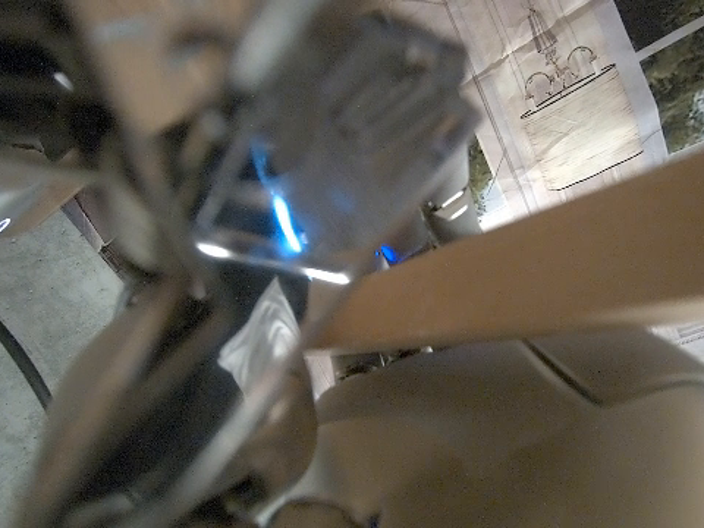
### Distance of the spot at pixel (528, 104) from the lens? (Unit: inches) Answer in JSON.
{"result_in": 16.6}

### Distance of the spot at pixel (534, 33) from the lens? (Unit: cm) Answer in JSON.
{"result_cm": 40.7}

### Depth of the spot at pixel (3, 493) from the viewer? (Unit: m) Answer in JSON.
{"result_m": 0.673}

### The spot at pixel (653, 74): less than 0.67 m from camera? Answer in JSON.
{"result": true}

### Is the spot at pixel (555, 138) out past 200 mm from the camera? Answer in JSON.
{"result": true}

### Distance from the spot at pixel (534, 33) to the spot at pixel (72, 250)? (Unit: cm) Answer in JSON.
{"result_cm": 112.8}

